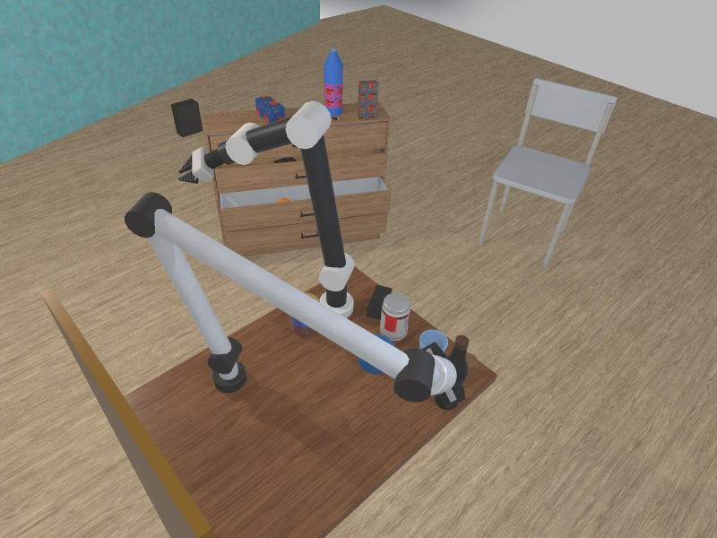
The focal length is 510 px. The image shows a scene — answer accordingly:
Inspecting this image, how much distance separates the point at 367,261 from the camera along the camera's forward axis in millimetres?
2834

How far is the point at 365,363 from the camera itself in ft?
4.335

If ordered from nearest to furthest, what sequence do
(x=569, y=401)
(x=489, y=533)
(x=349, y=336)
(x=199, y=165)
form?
1. (x=349, y=336)
2. (x=199, y=165)
3. (x=489, y=533)
4. (x=569, y=401)

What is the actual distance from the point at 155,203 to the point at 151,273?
1871mm

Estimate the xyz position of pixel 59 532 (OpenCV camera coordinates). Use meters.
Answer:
(-1.017, 0.895, 1.731)

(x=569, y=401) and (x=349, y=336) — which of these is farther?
(x=569, y=401)

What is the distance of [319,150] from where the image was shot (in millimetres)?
1149

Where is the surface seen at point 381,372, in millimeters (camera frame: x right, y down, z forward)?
(60, 271, 1332)

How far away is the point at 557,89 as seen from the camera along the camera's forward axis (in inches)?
104.47

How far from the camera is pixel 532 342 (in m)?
2.441

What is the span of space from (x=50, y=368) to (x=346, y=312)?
60.93 inches

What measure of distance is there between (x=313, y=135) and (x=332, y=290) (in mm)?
457

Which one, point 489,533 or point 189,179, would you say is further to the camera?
point 489,533

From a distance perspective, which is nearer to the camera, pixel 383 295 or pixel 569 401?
pixel 383 295

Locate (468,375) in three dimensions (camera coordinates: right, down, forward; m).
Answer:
(0.284, 0.275, 1.318)

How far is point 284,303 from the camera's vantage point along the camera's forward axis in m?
0.891

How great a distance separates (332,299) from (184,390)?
45.3 centimetres

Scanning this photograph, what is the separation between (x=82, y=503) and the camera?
71.04 inches

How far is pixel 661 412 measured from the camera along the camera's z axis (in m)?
2.183

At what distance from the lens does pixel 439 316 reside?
2543mm

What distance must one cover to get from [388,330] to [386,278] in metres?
1.354

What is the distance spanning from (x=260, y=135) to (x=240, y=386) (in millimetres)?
618

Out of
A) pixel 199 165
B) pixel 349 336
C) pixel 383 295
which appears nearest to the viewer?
pixel 349 336
